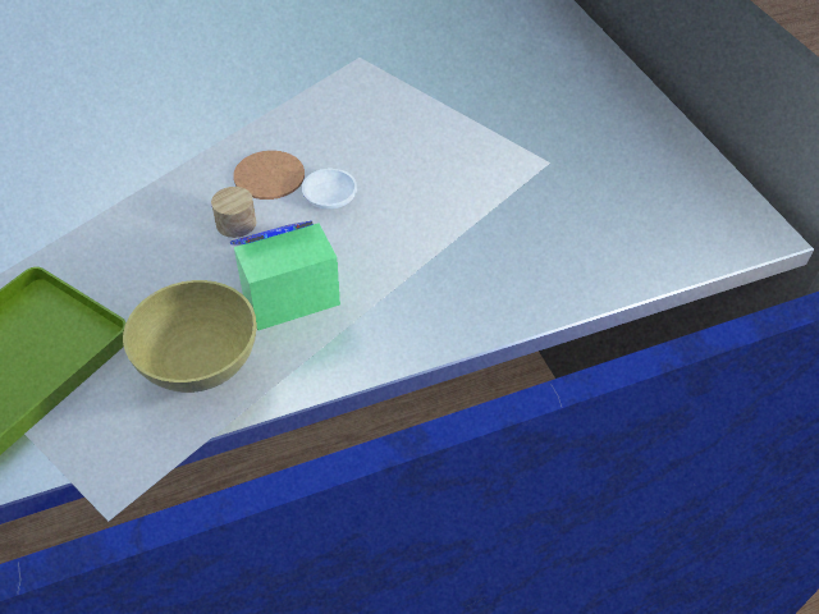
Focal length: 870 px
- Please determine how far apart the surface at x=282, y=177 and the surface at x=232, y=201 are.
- approximately 0.098 m
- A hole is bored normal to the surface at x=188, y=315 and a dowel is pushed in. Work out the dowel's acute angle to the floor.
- approximately 37 degrees
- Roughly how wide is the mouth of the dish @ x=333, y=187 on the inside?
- approximately 0.060 m
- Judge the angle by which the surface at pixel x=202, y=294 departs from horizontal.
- approximately 73 degrees
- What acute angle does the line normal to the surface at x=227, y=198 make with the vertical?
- approximately 0 degrees
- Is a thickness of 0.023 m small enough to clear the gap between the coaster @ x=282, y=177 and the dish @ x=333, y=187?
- no
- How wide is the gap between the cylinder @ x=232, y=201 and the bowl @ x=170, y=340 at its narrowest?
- approximately 0.116 m
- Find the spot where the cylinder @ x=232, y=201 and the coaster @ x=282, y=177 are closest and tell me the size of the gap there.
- approximately 0.023 m
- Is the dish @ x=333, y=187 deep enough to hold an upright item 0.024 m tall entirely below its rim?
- no
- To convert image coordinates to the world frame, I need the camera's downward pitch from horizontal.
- approximately 50 degrees
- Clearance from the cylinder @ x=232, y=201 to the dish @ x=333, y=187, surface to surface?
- approximately 0.061 m
